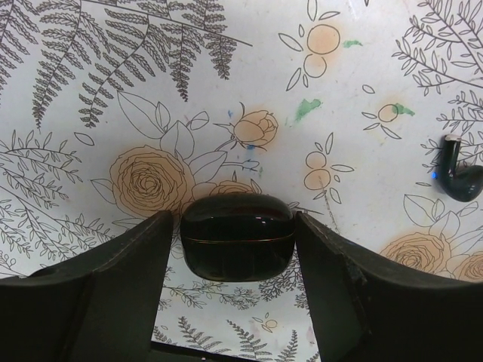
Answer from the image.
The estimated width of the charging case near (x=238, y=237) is 5.3 centimeters.
